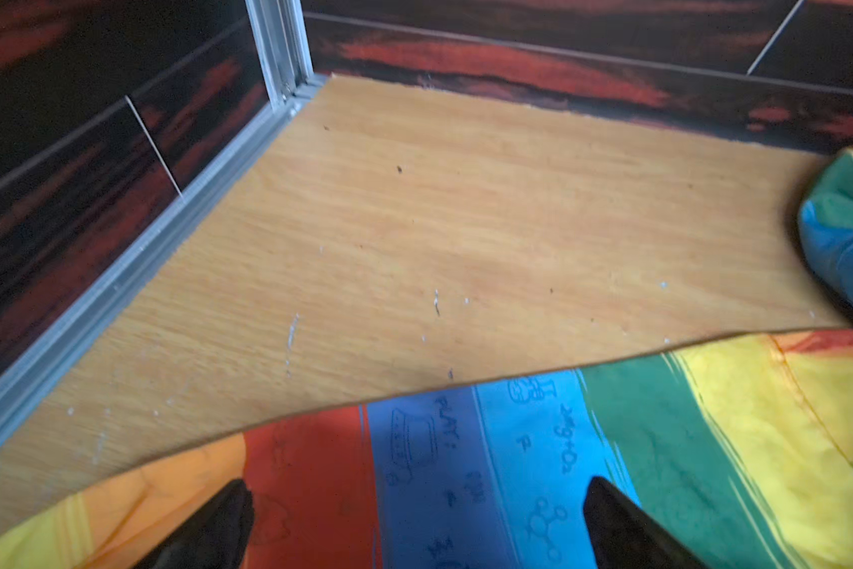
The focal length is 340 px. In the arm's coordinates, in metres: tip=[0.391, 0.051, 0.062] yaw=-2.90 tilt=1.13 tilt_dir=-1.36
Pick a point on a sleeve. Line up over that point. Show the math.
Sleeve: pixel (437, 467)
Where the gripper would land: (395, 517)
Offset right in the picture: about 0.018 m
Offset up in the picture: about 0.018 m
Picture right, in the arm's axes = (cos(yaw), sin(yaw)) = (cos(-2.90), sin(-2.90)) = (-0.971, -0.239)
Picture up, in the arm's axes = (-sin(yaw), cos(yaw)) = (0.239, -0.971)
Move = offset right * picture right + offset up * picture up = 0.018 * (-0.971, -0.239) + 0.018 * (0.239, -0.971) = (-0.013, -0.022) m
Target = tip + move = (0.391, 0.051) + (-0.013, -0.022) = (0.378, 0.029) m
Length of the move = sqrt((-0.013)^2 + (-0.022)^2) = 0.026 m
Lined up before the move (within 0.02 m)? 0.026 >= 0.02, so no
